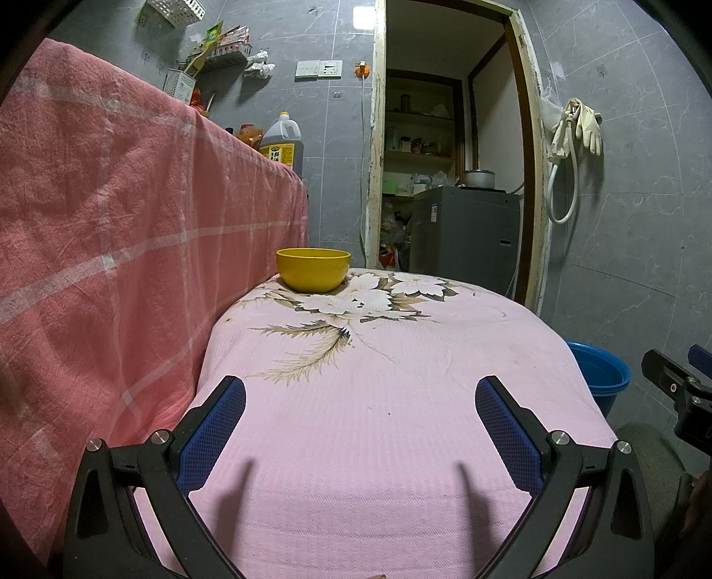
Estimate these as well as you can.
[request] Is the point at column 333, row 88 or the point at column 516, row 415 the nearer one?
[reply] point at column 516, row 415
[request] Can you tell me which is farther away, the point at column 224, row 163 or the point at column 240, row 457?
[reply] point at column 224, row 163
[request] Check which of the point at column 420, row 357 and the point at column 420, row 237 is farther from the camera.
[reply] point at column 420, row 237
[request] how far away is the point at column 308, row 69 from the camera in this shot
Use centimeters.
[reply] 73.2
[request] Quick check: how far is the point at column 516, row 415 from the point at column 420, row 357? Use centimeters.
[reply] 16.9
